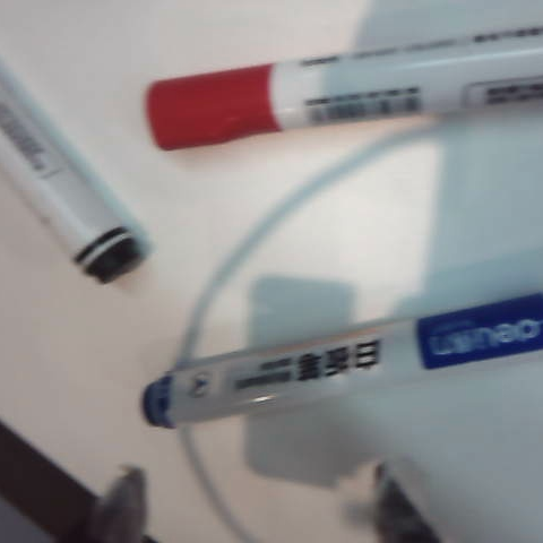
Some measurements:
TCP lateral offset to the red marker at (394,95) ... 1.0 inches to the right
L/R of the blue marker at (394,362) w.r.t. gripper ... Right
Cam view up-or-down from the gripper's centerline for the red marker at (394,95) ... Up
